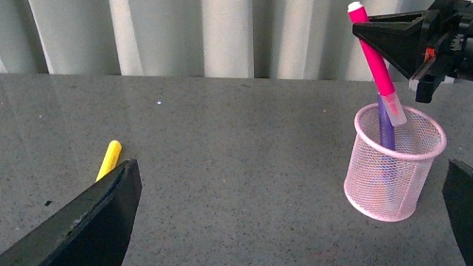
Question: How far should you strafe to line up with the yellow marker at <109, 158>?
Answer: left by 18.2 centimeters

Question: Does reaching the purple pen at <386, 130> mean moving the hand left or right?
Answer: right

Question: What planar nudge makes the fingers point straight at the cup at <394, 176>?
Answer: right by 12.6 centimeters / down by 17.9 centimeters

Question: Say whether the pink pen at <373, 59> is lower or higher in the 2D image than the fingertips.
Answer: higher

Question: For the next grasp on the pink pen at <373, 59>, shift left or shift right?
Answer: right

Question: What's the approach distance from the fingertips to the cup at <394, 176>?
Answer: approx. 19.7 centimeters

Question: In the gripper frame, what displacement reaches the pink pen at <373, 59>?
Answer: right by 9.8 centimeters / down by 7.0 centimeters / forward by 22.9 centimeters

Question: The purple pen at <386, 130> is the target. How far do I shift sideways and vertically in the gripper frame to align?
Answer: right by 13.2 centimeters / down by 16.2 centimeters

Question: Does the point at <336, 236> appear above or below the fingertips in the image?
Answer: below

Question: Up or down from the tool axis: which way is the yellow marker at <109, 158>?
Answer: down

